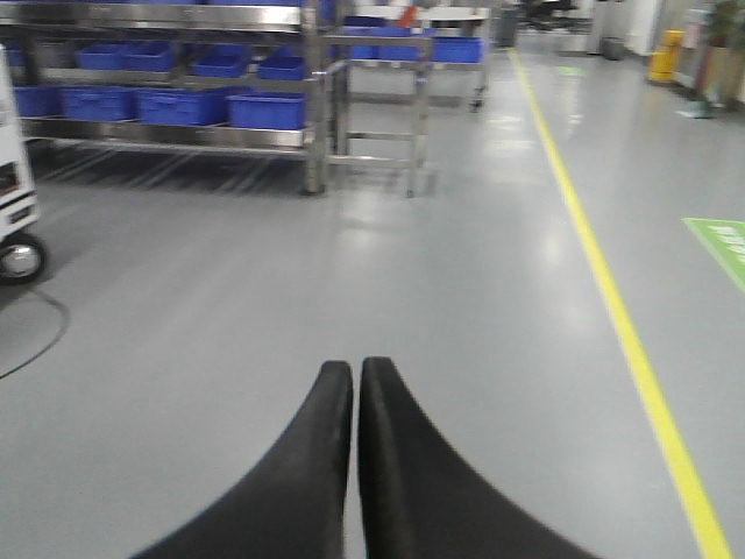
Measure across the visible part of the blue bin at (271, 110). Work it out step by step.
True size ≈ 36.9 cm
Edges: (228, 110), (304, 110)
Apparent size = 304 - 228 = 76 px
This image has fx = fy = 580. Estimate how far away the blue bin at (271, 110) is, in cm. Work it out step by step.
Depth = focal length × true size / apparent size = 580 × 36.9 / 76 = 281.6 cm
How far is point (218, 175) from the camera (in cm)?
331.1
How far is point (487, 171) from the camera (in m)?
3.420
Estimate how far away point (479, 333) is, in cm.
183.5
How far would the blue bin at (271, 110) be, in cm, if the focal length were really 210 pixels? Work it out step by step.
Depth = focal length × true size / apparent size = 210 × 36.9 / 76 = 102.0 cm
